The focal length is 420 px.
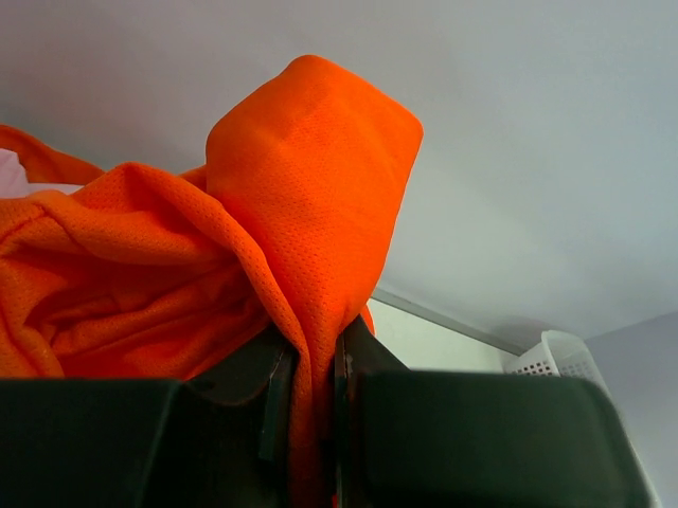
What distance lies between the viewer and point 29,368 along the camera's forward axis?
0.12m

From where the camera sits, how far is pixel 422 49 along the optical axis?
12.82 inches

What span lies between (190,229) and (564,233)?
0.57m

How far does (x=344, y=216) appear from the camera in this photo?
0.12 m

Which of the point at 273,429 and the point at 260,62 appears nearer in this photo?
the point at 273,429

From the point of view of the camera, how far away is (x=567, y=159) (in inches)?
17.41

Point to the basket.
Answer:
(551, 355)

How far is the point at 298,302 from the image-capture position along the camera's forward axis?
0.10 metres

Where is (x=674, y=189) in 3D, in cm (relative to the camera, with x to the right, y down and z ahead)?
(41.7, -8.7, 50.1)

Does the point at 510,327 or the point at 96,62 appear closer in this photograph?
the point at 96,62

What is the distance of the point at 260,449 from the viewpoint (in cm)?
6.4

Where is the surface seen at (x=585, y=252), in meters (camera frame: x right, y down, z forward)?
(0.375, -0.013, 0.612)

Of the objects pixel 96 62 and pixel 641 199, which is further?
pixel 641 199

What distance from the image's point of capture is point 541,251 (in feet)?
1.97

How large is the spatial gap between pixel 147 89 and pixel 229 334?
29.3cm

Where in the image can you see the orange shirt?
(308, 170)

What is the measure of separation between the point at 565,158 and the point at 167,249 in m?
0.45

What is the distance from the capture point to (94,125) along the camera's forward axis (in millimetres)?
362

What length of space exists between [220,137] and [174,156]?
0.30 meters
